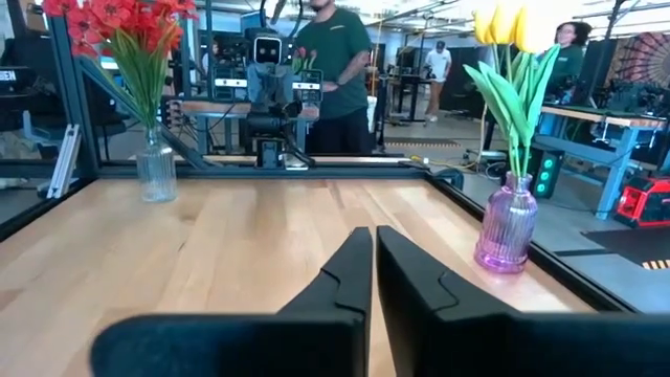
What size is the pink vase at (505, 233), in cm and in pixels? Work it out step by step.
Actual span ≈ 12.6 cm
Edges: (497, 271), (518, 177)
Apparent span = √((518 − 497)² + (271 − 177)²) = 96 px
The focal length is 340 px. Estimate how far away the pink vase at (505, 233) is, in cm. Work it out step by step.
Depth = focal length × actual span ÷ apparent span = 340 × 12.6 ÷ 96 = 44.6 cm
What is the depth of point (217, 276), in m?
0.399
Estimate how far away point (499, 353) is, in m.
0.036
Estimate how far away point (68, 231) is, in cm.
47.7
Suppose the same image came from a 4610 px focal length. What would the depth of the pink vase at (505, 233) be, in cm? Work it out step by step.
Depth = focal length × actual span ÷ apparent span = 4610 × 12.6 ÷ 96 = 605.1 cm
